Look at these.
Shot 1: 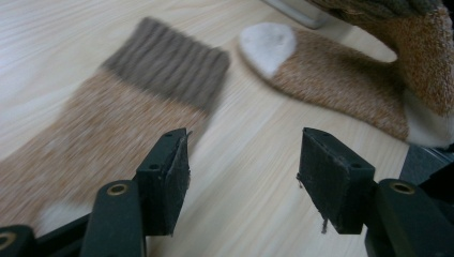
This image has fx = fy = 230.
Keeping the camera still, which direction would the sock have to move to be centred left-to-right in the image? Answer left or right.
right

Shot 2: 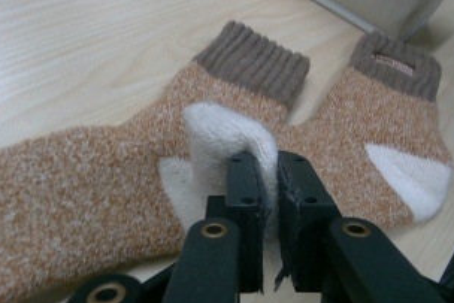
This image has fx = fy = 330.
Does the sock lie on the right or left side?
right

